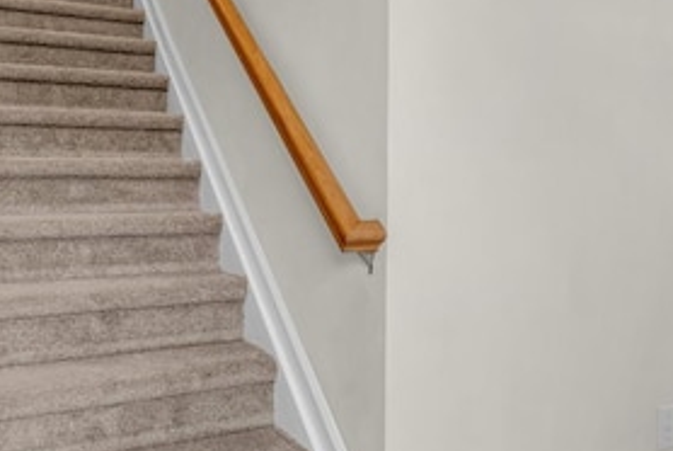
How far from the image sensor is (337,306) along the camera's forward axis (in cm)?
181

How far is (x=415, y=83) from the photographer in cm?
159

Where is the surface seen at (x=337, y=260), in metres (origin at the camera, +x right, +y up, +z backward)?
(0.01, -0.08, -1.80)

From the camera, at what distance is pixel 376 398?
1.65 m

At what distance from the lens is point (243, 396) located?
2054 millimetres

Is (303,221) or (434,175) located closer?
(434,175)

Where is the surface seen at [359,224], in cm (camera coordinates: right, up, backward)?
(5, 0, -157)

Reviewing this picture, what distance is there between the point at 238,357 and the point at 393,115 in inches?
34.0

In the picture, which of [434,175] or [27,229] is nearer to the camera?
[434,175]

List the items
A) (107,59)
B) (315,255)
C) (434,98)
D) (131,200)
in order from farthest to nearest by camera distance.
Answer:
(107,59)
(131,200)
(315,255)
(434,98)

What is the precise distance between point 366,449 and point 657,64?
1230 mm

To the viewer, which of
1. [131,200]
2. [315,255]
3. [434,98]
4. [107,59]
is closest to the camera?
[434,98]

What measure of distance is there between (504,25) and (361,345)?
0.79m

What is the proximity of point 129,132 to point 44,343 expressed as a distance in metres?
0.94

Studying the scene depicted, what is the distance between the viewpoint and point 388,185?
5.21 ft

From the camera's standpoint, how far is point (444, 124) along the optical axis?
164 centimetres

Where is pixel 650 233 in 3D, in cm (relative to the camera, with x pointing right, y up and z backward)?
(83, -2, -197)

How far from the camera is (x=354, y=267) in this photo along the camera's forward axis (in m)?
1.72

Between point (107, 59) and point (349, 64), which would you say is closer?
point (349, 64)

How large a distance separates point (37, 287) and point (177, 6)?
1.29 metres

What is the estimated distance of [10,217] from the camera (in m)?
2.31

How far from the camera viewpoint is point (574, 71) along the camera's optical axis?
1.82 m

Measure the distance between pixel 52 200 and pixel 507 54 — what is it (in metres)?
1.49
